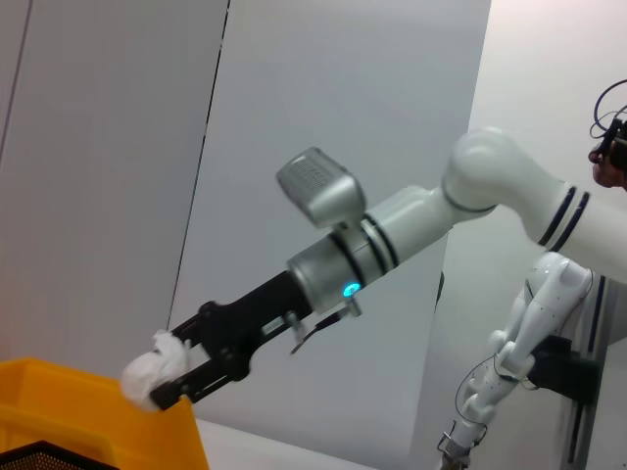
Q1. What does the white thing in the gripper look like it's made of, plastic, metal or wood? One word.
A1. plastic

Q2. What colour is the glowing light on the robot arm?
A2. light blue

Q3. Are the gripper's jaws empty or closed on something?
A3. closed on something

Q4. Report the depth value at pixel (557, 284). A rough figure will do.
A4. 72 inches

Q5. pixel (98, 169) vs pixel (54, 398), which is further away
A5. pixel (98, 169)

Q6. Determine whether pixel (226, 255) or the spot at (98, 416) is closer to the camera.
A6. the spot at (98, 416)

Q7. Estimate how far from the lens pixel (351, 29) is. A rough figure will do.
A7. 36 inches

